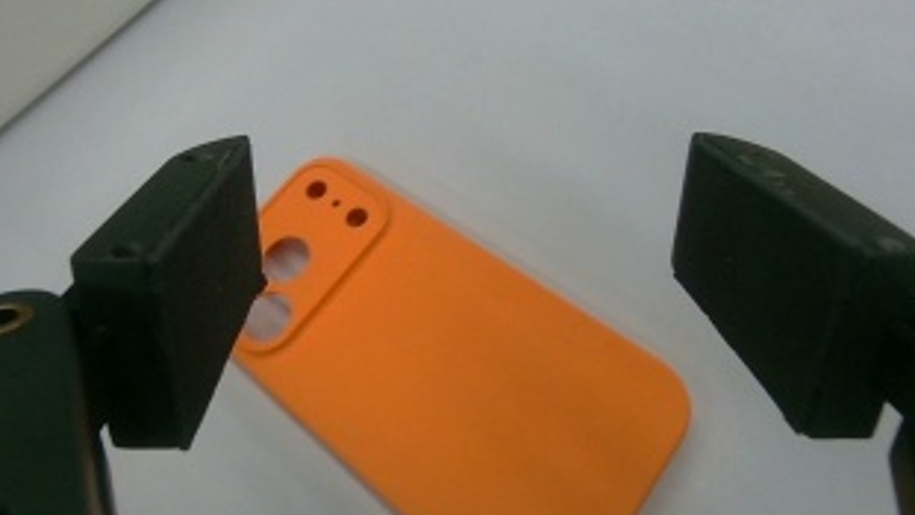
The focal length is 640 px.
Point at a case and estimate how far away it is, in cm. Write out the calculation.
Location: (448, 354)
Endpoints: (371, 484), (510, 265)
Size in the image = sqrt((510 - 371)^2 + (484 - 265)^2) = 259 px
Actual size ≈ 7.3 cm
Distance = focal length * actual size / size in the image = 640 * 7.3 / 259 = 18.0 cm
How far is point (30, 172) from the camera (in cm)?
27.8
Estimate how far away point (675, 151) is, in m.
0.212
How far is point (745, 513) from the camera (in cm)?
15.5
